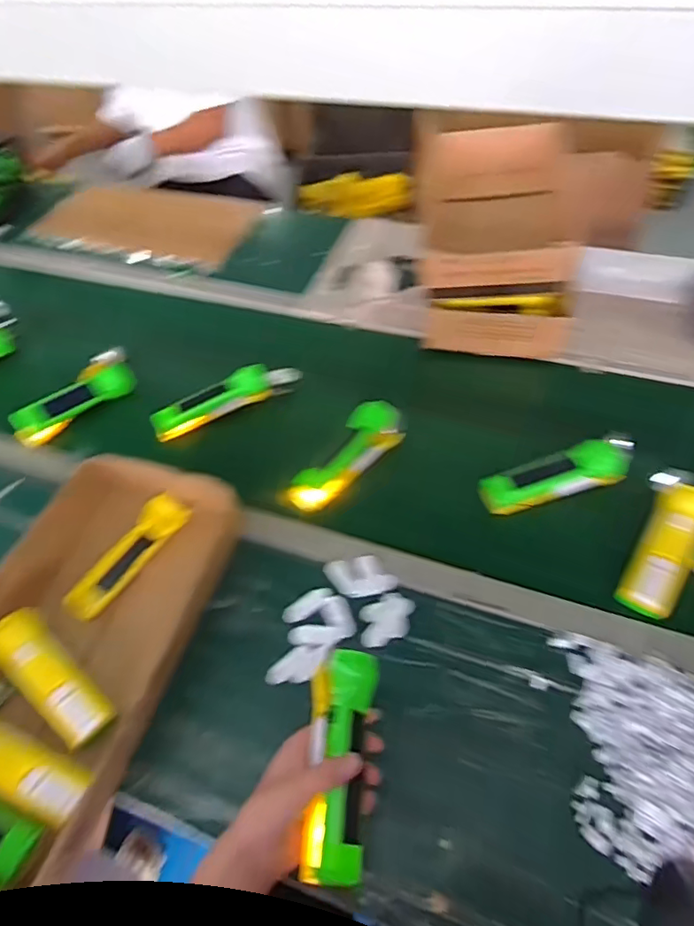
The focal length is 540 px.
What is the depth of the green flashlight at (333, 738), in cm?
44.0
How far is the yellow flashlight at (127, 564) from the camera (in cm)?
64.9
